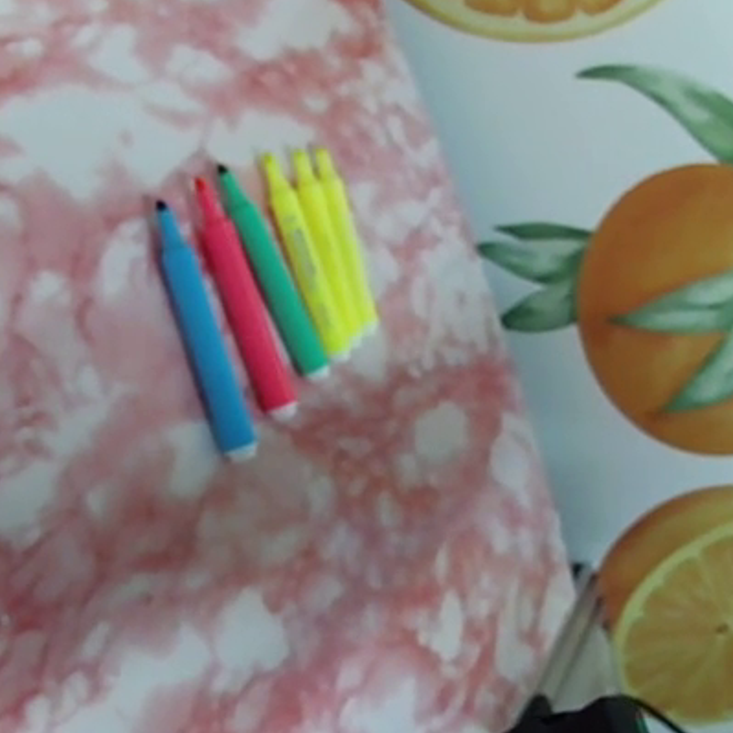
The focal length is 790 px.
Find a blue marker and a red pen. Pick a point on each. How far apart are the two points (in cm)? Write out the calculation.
Blue marker: at (201, 337), depth: about 34.2 cm
Red pen: at (223, 247), depth: about 36.3 cm
Gap in the image plane: about 4.6 cm
Depth gap = 36.3 - 34.2 = 2.1 cm
Total distance = sqrt(gap in the image plane^2 + depth gap^2) = sqrt(4.6^2 + 2.1^2) = 5.1 cm
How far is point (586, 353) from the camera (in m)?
0.70
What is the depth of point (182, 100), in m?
0.38
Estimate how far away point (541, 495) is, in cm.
67.2
